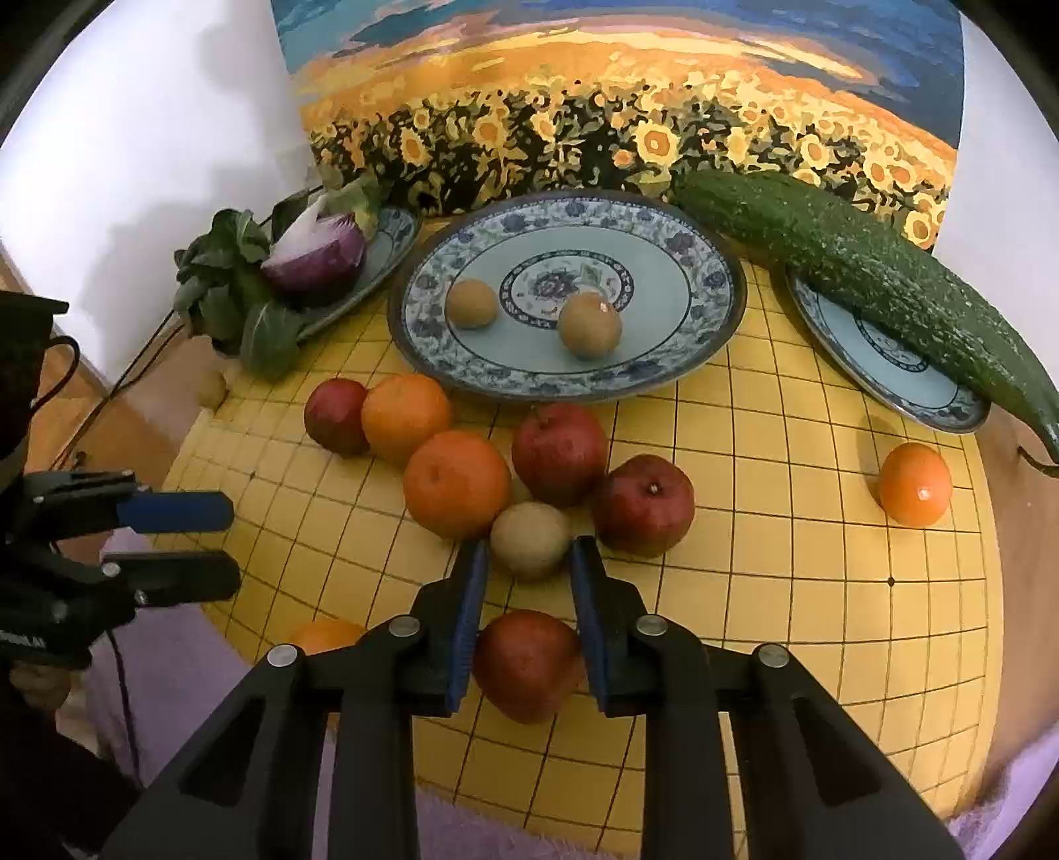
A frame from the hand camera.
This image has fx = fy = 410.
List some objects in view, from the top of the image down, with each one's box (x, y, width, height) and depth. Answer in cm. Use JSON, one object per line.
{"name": "green leafy vegetable", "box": [270, 190, 39, 53], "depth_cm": 21.0}
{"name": "blue floral plate", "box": [389, 191, 358, 211], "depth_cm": 18.0}
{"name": "red onion", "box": [261, 197, 105, 110], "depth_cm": 17.6}
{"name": "blue floral plate", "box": [298, 207, 123, 136], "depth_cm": 25.2}
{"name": "brown round fruit", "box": [445, 279, 54, 50], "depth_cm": 17.2}
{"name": "brown round fruit", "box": [557, 291, 65, 70], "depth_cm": 14.7}
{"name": "green leafy vegetable", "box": [240, 301, 63, 80], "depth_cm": 18.3}
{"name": "orange fruit", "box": [361, 374, 92, 92], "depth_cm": 13.5}
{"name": "orange fruit", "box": [403, 429, 108, 110], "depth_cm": 11.7}
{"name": "brown round fruit", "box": [490, 501, 82, 80], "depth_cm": 11.3}
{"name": "brown round fruit", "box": [473, 610, 111, 114], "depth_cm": 8.8}
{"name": "orange fruit", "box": [290, 615, 75, 41], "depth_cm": 10.0}

